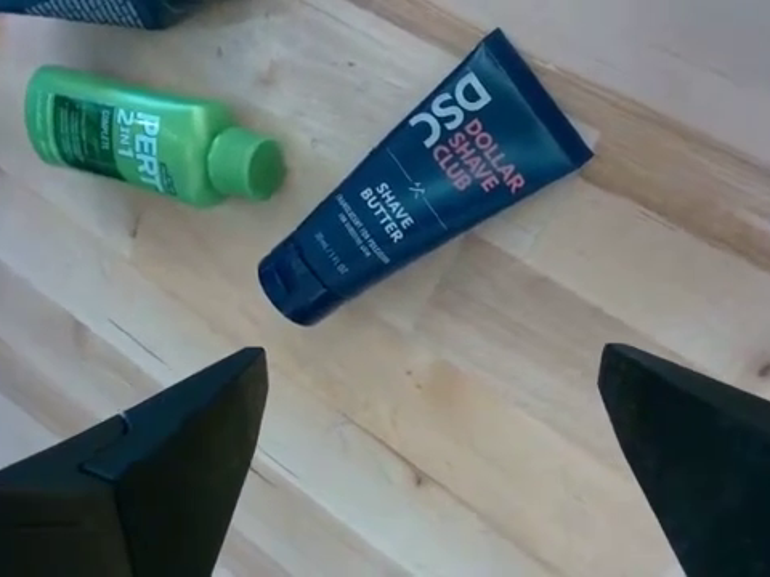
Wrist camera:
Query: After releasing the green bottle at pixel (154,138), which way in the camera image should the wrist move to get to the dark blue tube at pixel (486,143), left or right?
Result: right
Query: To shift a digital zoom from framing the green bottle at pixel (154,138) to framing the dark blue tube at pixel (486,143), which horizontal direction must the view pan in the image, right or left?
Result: right
